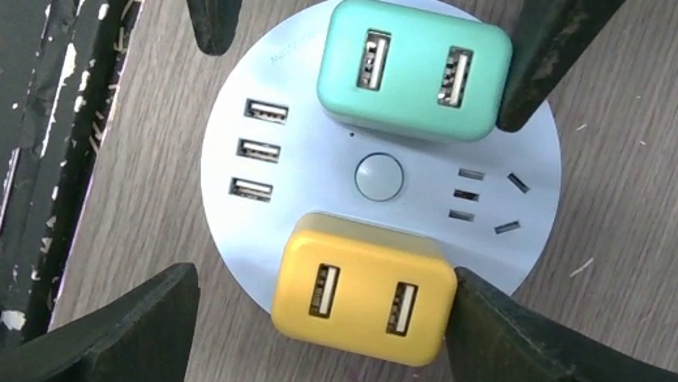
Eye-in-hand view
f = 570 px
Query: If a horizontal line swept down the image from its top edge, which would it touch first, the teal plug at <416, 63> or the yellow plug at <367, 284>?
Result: The teal plug.
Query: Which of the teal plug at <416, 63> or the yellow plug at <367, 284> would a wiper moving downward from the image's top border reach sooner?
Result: The teal plug.
